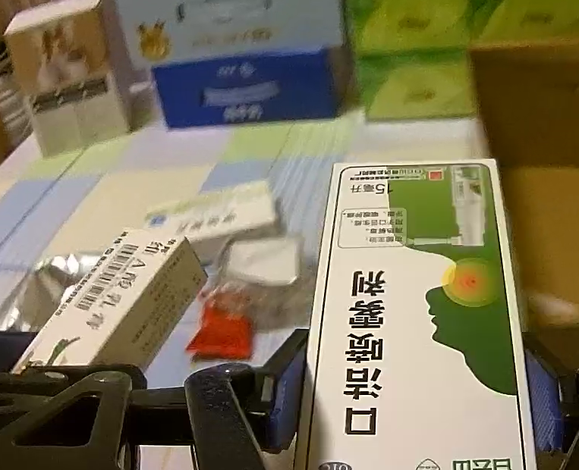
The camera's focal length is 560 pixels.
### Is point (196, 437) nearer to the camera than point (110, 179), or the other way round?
It looks like point (196, 437) is nearer.

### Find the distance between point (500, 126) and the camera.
Approximately 0.474 meters.

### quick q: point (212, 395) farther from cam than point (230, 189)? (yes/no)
No.

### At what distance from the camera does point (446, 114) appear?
0.597 meters from the camera.

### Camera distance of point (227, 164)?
0.612 meters or so.

